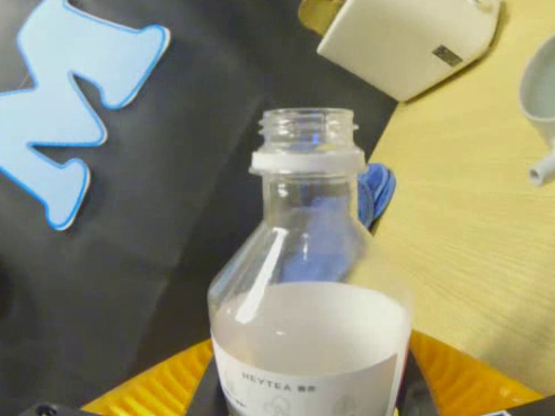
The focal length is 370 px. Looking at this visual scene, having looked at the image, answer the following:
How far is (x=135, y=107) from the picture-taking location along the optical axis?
502 millimetres

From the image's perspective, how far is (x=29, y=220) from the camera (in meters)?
0.504

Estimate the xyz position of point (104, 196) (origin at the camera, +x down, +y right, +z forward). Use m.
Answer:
(-0.015, -0.268, 0.512)

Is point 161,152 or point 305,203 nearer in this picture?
point 305,203

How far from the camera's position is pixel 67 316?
1.725 ft

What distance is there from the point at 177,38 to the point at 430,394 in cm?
58.3

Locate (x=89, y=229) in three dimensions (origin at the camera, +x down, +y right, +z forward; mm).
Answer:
(44, -297, 515)

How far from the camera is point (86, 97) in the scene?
19.35 inches

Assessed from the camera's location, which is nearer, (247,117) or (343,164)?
(343,164)

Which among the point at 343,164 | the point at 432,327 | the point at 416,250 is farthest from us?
the point at 416,250

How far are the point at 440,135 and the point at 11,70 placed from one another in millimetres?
697

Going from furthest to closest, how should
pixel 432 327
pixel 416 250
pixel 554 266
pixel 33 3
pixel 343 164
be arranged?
pixel 33 3
pixel 416 250
pixel 432 327
pixel 554 266
pixel 343 164

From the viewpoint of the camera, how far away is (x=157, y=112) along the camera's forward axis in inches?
19.91

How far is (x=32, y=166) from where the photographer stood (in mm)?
495

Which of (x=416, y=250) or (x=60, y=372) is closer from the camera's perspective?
(x=416, y=250)

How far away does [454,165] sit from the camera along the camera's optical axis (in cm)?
31.0

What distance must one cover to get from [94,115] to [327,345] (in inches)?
21.46

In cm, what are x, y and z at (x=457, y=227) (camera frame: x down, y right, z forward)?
(2.0, 14.2, 26.1)

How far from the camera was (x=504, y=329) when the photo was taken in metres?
0.163

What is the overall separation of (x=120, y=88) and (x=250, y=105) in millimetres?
211

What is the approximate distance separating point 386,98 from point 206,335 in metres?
0.527

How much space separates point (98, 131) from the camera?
499 millimetres

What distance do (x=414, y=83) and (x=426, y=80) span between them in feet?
0.087
